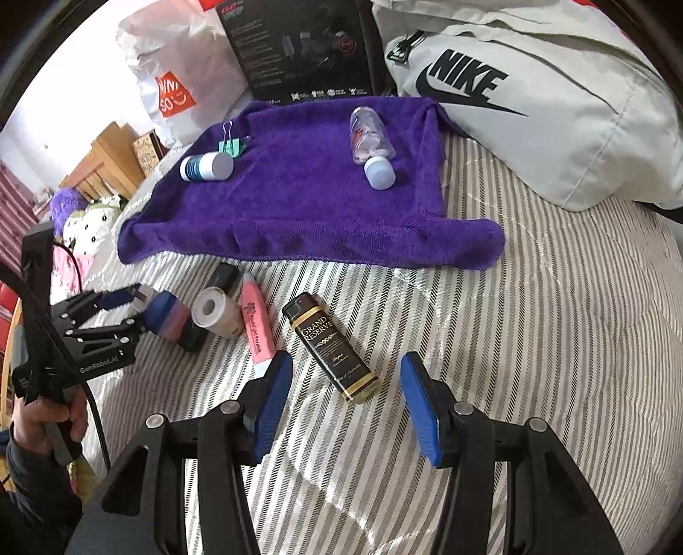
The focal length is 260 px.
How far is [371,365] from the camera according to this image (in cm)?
15.4

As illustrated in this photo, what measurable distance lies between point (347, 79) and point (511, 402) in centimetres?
42.1

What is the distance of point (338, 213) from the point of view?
209mm

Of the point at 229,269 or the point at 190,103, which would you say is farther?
the point at 190,103

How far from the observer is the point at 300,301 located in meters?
0.173

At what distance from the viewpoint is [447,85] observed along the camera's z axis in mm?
193

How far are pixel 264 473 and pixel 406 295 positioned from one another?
15.0 cm

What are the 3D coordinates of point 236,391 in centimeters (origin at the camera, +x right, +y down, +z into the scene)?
(-7.6, 6.9, 16.0)

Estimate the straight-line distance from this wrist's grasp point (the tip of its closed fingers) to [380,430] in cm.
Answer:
4.8

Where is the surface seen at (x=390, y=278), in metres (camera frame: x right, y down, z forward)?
(0.030, -0.008, 0.178)

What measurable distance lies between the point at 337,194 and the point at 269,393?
0.596 ft

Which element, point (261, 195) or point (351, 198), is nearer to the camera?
point (351, 198)

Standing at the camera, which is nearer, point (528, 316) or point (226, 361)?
point (528, 316)

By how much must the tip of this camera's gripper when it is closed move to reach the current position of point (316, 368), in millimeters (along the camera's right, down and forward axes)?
(-21, 13, 31)

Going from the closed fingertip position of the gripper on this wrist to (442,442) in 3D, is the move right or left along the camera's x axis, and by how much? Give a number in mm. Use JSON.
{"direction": "right", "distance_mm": 27}

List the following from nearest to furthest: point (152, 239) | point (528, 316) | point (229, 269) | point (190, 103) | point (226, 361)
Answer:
point (528, 316)
point (226, 361)
point (229, 269)
point (152, 239)
point (190, 103)

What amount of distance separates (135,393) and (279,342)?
0.544 feet

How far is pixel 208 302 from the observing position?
166 mm

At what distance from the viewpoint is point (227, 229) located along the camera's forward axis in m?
0.184

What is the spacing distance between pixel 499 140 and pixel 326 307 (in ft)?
0.715

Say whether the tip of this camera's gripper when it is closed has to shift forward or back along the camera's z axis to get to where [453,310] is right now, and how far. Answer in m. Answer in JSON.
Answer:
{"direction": "forward", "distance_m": 0.030}

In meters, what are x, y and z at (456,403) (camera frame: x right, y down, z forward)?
(0.038, 0.039, 0.080)

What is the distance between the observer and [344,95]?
0.320 m

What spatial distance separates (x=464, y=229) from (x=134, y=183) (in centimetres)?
104.3

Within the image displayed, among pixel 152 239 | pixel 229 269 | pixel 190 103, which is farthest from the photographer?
pixel 190 103

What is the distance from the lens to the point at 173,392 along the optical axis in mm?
168

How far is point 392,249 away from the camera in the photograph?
0.154m
